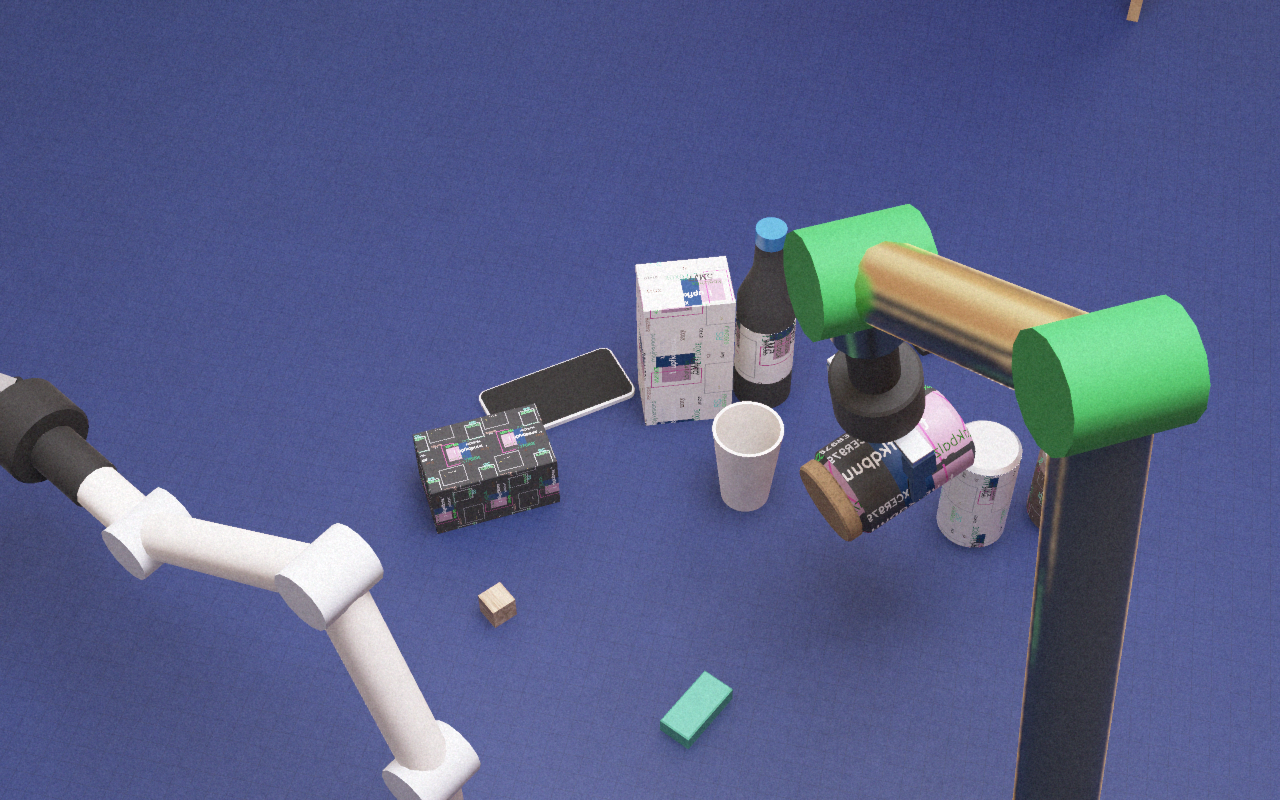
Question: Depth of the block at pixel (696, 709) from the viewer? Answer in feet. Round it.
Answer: 5 ft

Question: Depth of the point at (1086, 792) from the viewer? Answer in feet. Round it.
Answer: 4 ft

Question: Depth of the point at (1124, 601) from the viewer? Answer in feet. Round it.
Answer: 4 ft

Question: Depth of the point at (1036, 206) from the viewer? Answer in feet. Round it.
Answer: 7 ft

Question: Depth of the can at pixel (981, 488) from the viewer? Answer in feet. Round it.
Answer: 5 ft

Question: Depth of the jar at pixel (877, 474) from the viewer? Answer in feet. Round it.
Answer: 5 ft

